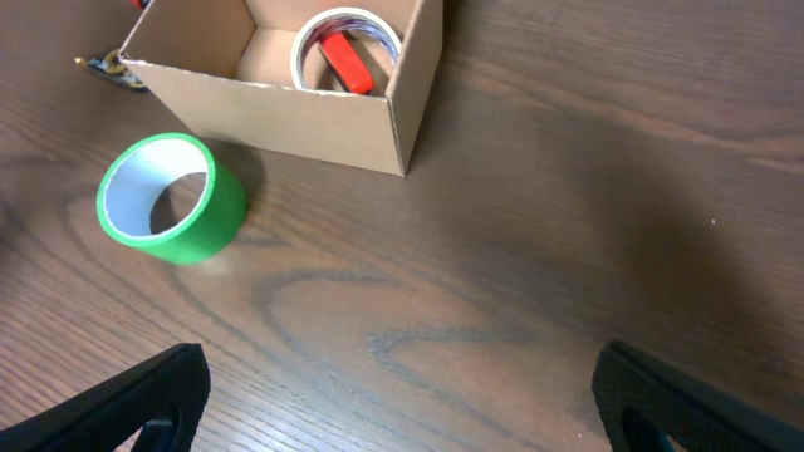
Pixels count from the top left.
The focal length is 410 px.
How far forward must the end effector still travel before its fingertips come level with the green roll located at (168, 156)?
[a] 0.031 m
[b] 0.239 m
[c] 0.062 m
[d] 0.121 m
[b] 0.239 m
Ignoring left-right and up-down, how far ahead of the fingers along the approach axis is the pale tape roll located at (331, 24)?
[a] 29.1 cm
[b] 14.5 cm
[a] 29.1 cm
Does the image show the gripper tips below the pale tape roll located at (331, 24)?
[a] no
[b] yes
[b] yes
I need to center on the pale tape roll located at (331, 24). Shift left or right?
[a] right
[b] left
[b] left
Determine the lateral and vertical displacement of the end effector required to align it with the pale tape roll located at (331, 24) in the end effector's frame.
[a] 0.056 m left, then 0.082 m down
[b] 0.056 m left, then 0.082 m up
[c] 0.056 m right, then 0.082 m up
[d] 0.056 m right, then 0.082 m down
[b] 0.056 m left, then 0.082 m up
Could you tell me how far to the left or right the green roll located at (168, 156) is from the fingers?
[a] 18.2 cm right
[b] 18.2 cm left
[b] 18.2 cm left
